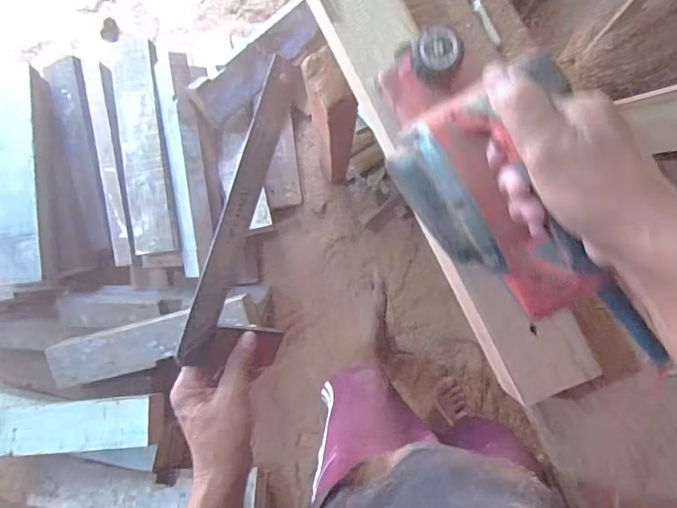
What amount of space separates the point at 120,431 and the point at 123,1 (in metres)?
1.210

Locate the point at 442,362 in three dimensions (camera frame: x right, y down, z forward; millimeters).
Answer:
(279, 289, 1206)

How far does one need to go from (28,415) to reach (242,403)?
0.933 m

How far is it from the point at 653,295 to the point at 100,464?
1.245 metres

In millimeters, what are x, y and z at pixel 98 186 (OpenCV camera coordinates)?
(-637, -179, 1200)

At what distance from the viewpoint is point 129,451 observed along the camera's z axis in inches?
43.19

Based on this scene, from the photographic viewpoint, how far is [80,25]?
139.4 cm

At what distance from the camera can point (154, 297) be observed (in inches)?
46.39

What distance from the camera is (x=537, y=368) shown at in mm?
410

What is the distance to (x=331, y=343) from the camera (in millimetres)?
1257

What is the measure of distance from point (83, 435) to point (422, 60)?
1.112 m

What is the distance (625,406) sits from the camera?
47.7 cm

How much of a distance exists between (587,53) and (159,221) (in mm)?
1044

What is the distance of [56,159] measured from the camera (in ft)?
3.834

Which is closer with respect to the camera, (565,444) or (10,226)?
(565,444)

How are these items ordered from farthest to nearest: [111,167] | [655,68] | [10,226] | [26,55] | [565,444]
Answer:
[26,55] → [111,167] → [10,226] → [655,68] → [565,444]

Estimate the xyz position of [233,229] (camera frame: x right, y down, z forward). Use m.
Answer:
(-0.101, -0.024, 0.433)

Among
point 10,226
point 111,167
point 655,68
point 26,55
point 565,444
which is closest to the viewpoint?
point 565,444

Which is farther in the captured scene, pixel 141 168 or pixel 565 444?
pixel 141 168

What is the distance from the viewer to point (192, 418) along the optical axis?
0.417 meters

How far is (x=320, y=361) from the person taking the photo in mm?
1258

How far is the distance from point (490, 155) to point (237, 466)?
1.122 feet
